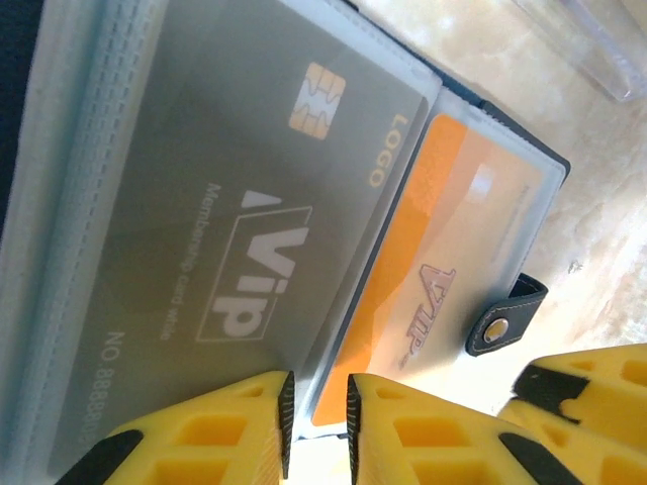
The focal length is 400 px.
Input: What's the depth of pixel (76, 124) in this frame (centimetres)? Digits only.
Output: 5.5
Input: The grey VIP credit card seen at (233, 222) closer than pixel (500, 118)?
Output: yes
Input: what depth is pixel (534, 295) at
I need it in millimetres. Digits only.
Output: 134
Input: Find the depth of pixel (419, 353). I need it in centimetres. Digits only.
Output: 11.7
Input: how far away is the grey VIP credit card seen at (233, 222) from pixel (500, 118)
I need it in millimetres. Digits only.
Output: 79
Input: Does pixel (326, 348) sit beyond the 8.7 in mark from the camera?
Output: no
